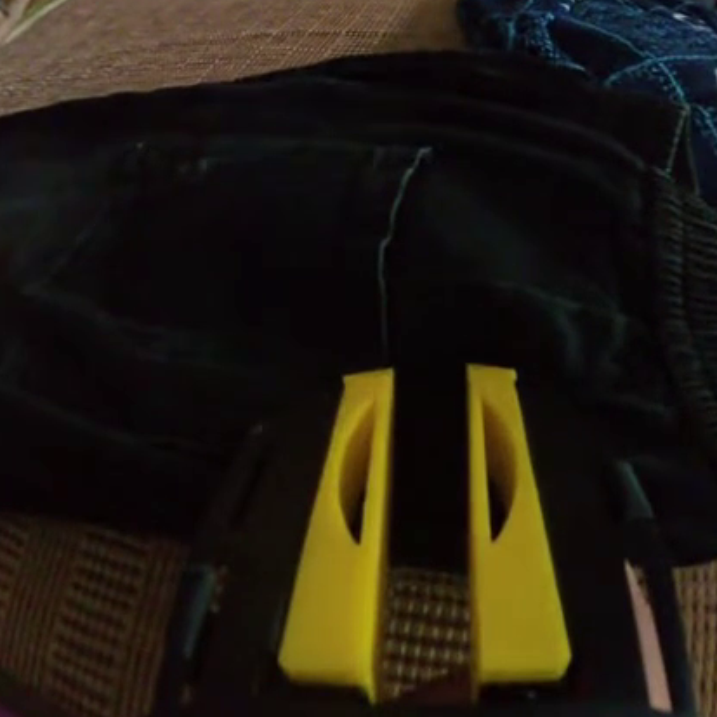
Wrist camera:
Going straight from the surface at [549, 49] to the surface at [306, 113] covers 0.160 metres.
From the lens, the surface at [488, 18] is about 0.318 metres away.
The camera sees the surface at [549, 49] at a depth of 0.265 metres.
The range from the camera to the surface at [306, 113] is 0.272 metres.
